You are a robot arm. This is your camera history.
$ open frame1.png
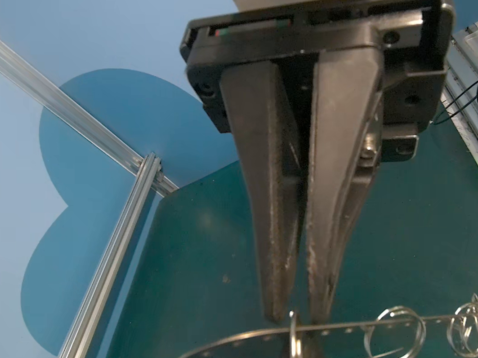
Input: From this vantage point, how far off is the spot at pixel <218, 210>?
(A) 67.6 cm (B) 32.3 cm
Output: (A)
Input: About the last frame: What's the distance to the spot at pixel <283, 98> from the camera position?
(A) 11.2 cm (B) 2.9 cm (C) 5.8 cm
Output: (A)
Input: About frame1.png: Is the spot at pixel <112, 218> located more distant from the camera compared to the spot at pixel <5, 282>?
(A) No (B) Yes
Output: (B)
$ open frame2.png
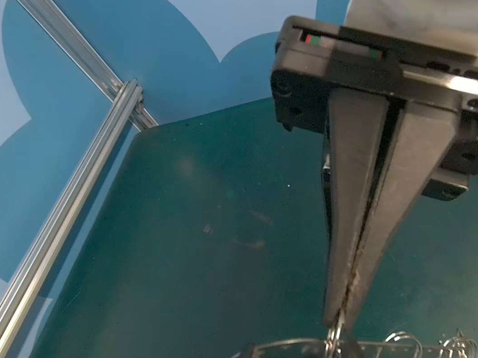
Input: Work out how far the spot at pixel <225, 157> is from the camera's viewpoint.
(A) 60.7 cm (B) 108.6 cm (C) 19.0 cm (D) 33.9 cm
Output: (A)
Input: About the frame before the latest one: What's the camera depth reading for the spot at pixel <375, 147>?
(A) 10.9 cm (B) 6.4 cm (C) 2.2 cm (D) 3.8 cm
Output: (A)
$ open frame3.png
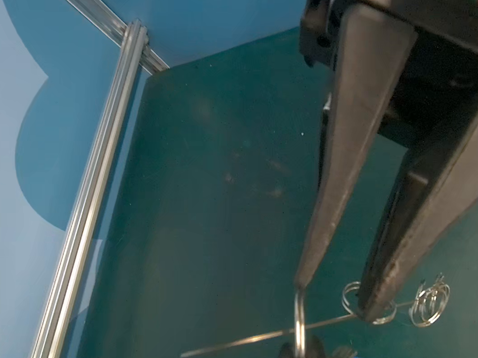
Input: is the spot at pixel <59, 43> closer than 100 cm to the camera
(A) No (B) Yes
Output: (B)
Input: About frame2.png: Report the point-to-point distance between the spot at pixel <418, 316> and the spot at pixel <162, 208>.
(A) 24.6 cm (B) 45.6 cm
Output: (B)
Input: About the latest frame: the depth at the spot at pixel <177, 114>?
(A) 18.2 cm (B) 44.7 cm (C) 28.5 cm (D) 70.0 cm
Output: (D)
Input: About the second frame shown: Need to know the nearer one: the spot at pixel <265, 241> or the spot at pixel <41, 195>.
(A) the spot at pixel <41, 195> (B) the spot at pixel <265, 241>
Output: (B)
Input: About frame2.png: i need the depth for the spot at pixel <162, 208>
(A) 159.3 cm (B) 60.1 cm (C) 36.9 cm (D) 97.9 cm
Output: (B)
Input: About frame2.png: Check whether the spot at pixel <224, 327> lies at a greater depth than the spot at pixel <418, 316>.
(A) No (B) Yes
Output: (B)
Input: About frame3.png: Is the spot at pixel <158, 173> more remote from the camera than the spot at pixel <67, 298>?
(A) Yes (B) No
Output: (A)
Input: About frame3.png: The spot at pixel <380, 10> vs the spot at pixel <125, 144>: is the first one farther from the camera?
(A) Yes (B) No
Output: (B)
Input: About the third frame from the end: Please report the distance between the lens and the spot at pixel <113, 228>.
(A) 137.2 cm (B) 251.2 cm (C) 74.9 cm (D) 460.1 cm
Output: (C)
